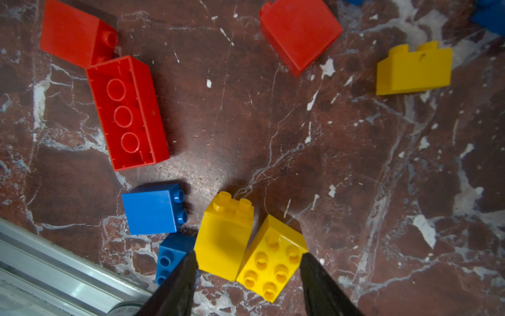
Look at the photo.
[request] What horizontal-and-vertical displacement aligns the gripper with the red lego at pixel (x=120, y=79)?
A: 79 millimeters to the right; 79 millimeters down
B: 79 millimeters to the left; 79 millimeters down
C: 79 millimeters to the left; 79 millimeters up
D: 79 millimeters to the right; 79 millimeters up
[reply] C
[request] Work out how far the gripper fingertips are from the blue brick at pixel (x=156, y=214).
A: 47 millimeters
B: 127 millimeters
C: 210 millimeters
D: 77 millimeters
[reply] D
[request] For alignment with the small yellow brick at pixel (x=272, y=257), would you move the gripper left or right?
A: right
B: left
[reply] A
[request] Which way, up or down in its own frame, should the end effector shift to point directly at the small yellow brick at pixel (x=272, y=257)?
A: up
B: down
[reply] B
